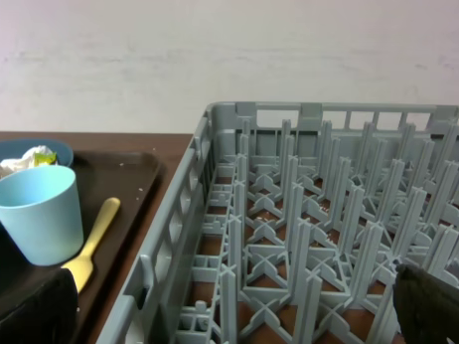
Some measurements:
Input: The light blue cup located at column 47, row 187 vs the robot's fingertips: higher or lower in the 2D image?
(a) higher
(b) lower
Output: a
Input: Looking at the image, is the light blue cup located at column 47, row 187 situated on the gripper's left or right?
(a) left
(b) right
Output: a
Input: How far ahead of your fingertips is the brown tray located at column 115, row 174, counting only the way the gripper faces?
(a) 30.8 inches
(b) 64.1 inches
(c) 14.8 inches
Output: c
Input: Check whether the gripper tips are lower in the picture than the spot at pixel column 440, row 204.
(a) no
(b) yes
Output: b
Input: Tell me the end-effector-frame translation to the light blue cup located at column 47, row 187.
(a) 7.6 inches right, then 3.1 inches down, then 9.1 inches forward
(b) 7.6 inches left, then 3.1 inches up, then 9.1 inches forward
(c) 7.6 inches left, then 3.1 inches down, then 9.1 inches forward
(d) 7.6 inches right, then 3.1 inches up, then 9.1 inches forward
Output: c
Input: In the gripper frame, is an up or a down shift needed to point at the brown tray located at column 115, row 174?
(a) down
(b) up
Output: a
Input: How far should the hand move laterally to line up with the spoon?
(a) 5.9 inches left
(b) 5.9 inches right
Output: a
